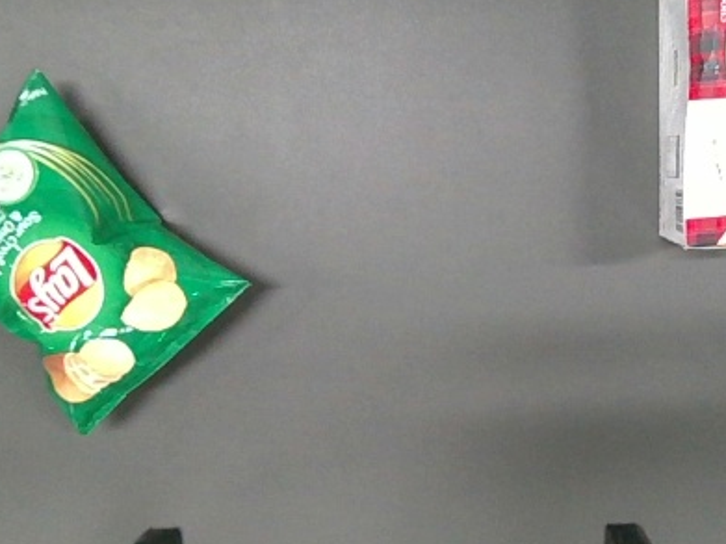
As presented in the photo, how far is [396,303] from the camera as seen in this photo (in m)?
0.562

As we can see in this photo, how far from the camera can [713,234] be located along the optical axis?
432mm

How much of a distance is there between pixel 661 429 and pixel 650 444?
0.60 inches

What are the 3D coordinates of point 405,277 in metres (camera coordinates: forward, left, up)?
(0.557, -0.034, -0.004)

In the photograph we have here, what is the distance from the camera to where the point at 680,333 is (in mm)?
543

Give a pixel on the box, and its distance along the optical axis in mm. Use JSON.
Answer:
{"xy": [706, 47], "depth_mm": 414}

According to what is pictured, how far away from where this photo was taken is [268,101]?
0.551m

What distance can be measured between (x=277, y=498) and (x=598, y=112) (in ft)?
1.307

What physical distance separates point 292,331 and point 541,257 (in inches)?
7.97

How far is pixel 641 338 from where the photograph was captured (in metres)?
0.547

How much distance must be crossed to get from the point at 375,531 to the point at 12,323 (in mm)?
318

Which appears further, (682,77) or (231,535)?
(231,535)

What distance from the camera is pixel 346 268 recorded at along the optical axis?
0.562 m

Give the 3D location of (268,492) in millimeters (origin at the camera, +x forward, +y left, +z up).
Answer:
(599, 77, -182)

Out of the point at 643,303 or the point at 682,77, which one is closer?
the point at 682,77

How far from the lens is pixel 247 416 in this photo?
590 mm

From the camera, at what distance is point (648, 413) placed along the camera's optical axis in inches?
21.88
